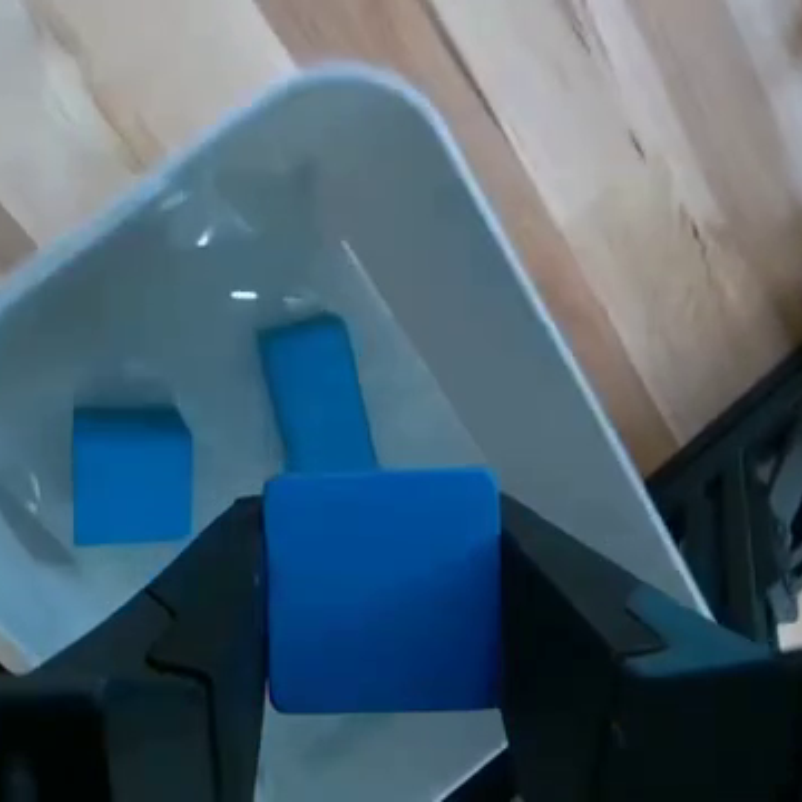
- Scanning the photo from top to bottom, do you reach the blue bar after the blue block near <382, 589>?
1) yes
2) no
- 2
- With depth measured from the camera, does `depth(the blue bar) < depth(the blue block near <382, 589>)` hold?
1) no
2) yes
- 1
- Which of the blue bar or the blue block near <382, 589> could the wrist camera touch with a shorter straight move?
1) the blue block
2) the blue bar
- 1
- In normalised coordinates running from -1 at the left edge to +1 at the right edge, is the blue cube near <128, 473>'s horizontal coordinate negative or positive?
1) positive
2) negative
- 2
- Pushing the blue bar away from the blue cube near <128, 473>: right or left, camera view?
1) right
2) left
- 1
